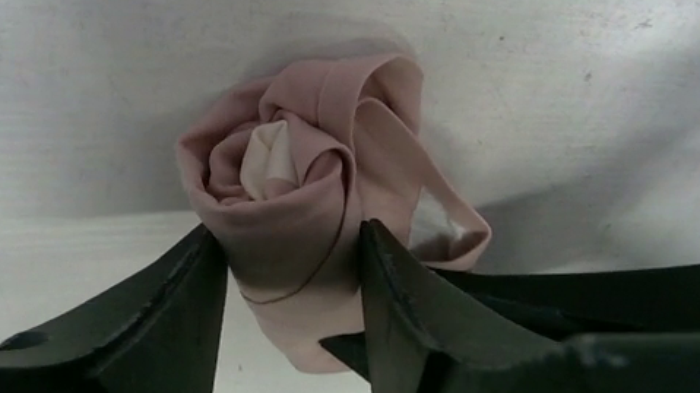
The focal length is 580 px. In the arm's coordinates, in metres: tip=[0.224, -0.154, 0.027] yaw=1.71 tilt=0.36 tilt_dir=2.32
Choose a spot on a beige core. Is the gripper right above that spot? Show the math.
Beige core: at (266, 154)
Where the gripper would land: (296, 229)
Gap right in the picture ≈ -0.007 m
Gap up in the picture ≈ 0.027 m
Picture right, in the arm's axes = (cos(yaw), sin(yaw)) = (cos(1.71), sin(1.71)) = (-0.139, 0.990)
Picture up, in the arm's axes = (-sin(yaw), cos(yaw)) = (-0.990, -0.139)
Move = gap right * picture right + gap up * picture up = -0.007 * (-0.139, 0.990) + 0.027 * (-0.990, -0.139) = (-0.026, -0.011) m
New position = tip + move = (0.224, -0.154) + (-0.026, -0.011) = (0.198, -0.165) m
Length of the move = sqrt((-0.026)^2 + (-0.011)^2) = 0.028 m
Lined up (within 0.02 m)? 0.028 >= 0.02, so no
